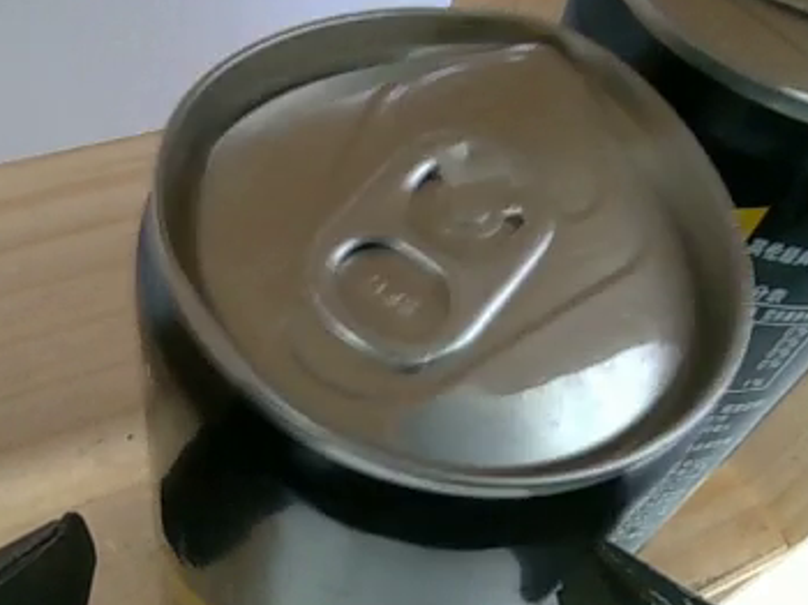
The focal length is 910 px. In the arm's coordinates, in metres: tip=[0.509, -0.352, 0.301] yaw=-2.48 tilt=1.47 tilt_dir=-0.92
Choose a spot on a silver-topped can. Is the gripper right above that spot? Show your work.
Silver-topped can: pixel (442, 264)
Where the gripper would land: (323, 545)
Offset right in the image: about 0.000 m
Offset up in the image: about -0.014 m (measured in the arm's xy plane; from this camera angle, the point appears above the landing spot)
Image right, in the arm's axes = (cos(yaw), sin(yaw)) = (cos(-2.48), sin(-2.48)) = (-0.789, -0.614)
Image up, in the arm's axes = (-sin(yaw), cos(yaw)) = (0.614, -0.789)
Move = offset right * image right + offset up * image up = 0.000 * (-0.789, -0.614) + (-0.014) * (0.614, -0.789) = (-0.009, 0.011) m
Goal = tip + move = (0.509, -0.352) + (-0.009, 0.011) = (0.500, -0.341) m
Length of the move = sqrt((-0.009)^2 + 0.011^2) = 0.014 m
Lined up (within 0.02 m)? 0.014 < 0.02, so yes
